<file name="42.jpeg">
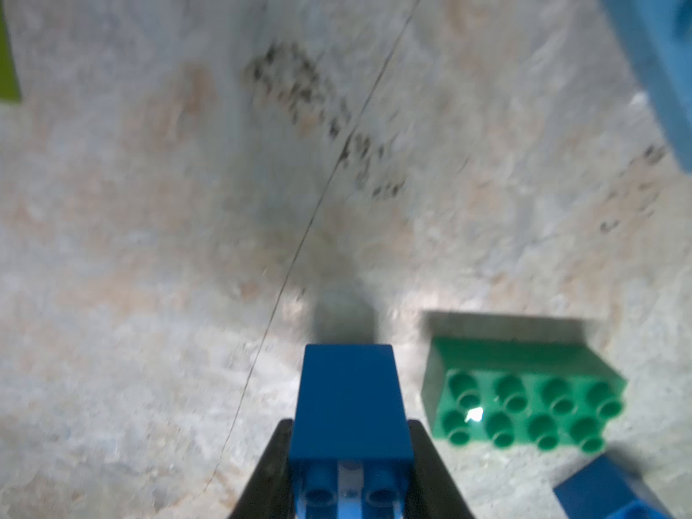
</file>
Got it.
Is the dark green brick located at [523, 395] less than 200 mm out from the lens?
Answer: yes
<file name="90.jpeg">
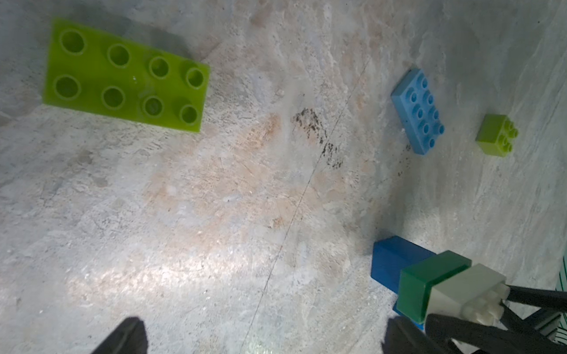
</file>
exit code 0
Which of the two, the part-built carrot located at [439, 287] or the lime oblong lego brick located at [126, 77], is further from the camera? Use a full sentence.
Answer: Looking at the part-built carrot located at [439, 287] and the lime oblong lego brick located at [126, 77], the one further back is the part-built carrot.
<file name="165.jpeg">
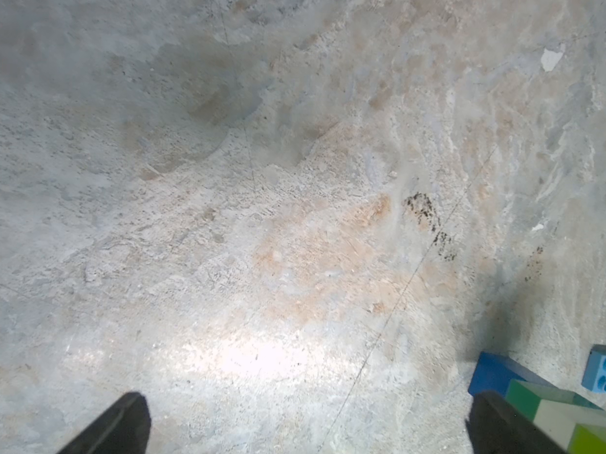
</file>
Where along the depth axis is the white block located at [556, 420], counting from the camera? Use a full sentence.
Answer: Along the camera's viewing axis, the white block located at [556, 420] is 182 mm out.
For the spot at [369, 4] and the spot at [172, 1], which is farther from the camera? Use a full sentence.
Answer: Of the spot at [369, 4] and the spot at [172, 1], the one with the larger depth is the spot at [369, 4].
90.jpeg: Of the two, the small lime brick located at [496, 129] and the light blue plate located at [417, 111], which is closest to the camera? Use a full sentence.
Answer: In the comparison between the small lime brick located at [496, 129] and the light blue plate located at [417, 111], the closer to the camera is the light blue plate.
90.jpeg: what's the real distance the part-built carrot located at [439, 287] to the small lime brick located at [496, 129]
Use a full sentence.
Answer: The Euclidean distance from the part-built carrot located at [439, 287] to the small lime brick located at [496, 129] measures 195 mm.
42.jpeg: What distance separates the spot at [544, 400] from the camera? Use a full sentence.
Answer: The range from the camera to the spot at [544, 400] is 102 mm.
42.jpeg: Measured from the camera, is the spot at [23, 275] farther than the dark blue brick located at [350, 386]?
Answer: yes
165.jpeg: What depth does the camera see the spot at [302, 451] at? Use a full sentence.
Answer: Along the camera's viewing axis, the spot at [302, 451] is 220 mm out.
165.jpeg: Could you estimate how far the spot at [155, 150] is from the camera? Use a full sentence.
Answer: The range from the camera to the spot at [155, 150] is 166 mm.
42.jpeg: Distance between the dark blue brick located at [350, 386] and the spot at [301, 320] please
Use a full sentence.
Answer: The spot at [301, 320] lies at a distance from the dark blue brick located at [350, 386] of about 35 mm.
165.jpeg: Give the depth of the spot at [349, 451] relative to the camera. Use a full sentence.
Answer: The range from the camera to the spot at [349, 451] is 230 mm.
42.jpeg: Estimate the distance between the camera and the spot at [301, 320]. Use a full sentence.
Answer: The camera sees the spot at [301, 320] at a depth of 117 mm.
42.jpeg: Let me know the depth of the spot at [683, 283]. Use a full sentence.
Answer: The spot at [683, 283] appears at a camera distance of 107 mm.
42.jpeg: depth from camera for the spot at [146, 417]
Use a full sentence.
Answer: The photo places the spot at [146, 417] at a depth of 137 mm.
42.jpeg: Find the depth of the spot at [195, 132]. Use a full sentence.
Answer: The estimated depth of the spot at [195, 132] from the camera is 93 mm.
